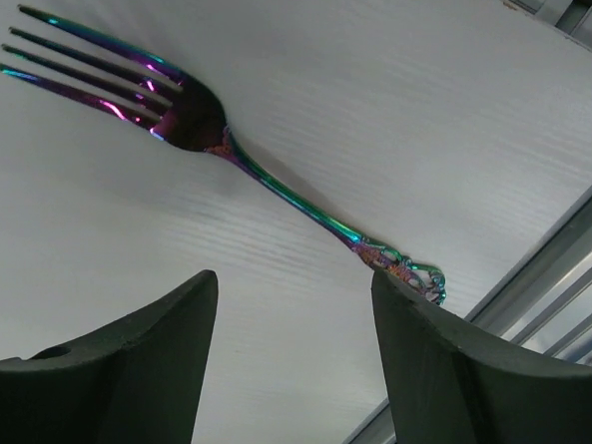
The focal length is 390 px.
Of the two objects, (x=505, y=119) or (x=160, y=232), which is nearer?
(x=505, y=119)

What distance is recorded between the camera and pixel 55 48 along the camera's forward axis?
0.430ft

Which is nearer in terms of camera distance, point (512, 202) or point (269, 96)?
point (269, 96)

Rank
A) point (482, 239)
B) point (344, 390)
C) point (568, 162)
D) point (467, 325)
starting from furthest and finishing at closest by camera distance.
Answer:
1. point (344, 390)
2. point (482, 239)
3. point (568, 162)
4. point (467, 325)

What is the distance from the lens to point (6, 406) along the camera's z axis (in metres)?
0.047

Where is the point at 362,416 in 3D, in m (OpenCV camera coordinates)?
(0.048, 0.139, 0.277)

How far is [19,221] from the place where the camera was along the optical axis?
0.554ft

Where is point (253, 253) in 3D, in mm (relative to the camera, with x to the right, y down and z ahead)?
(-20, 15, 185)

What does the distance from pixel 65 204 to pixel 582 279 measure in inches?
10.15

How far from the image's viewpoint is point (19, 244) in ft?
0.577

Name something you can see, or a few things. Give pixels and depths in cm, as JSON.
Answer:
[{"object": "fork", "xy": [285, 191], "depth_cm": 16.2}]

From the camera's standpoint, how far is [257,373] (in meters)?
0.240

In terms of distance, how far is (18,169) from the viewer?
0.510 ft

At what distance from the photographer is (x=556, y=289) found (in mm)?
208

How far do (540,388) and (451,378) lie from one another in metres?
0.028

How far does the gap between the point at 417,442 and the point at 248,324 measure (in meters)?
0.133

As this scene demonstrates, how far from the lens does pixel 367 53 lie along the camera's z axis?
0.137 metres
